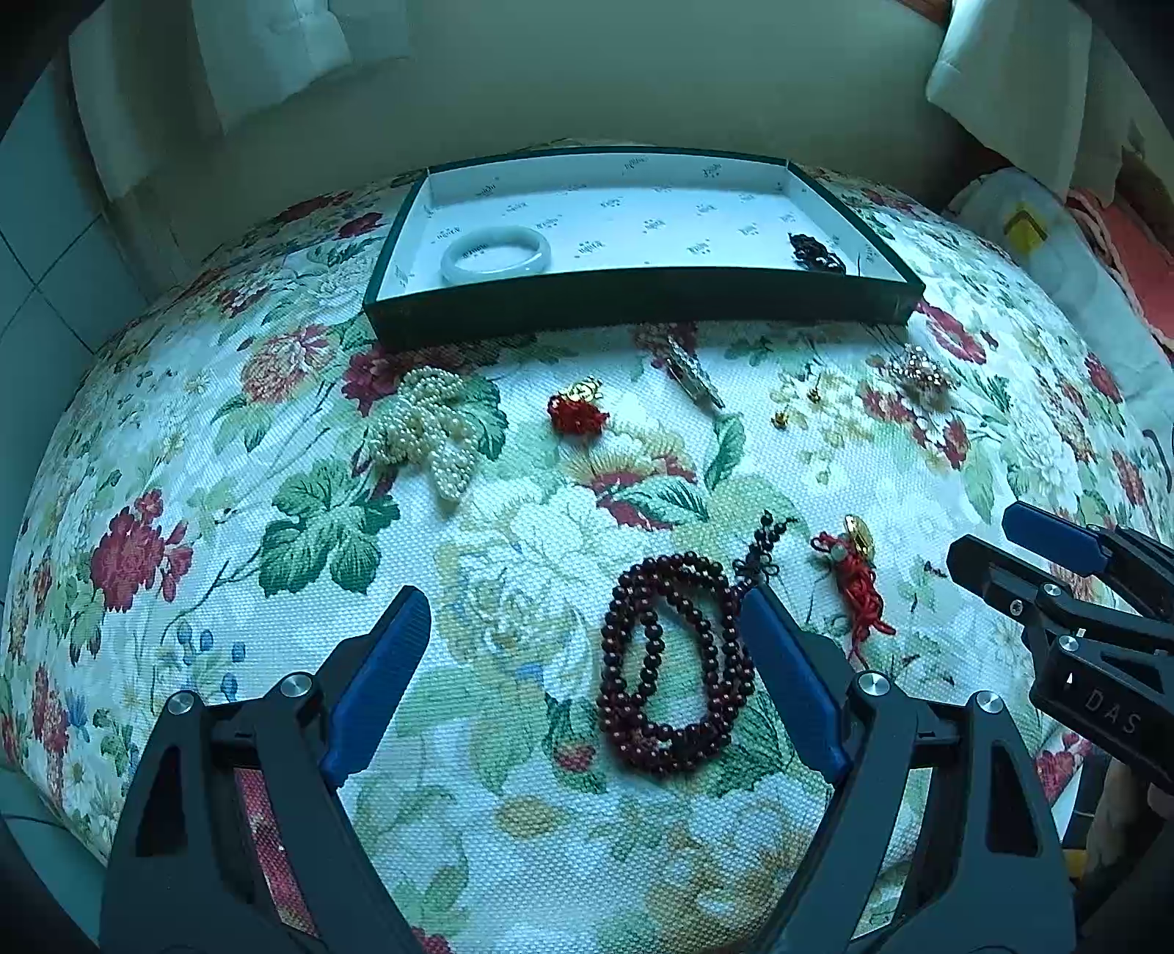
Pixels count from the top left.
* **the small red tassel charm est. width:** 21mm.
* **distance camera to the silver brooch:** 197mm.
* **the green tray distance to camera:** 213mm.
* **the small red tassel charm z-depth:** 185mm.
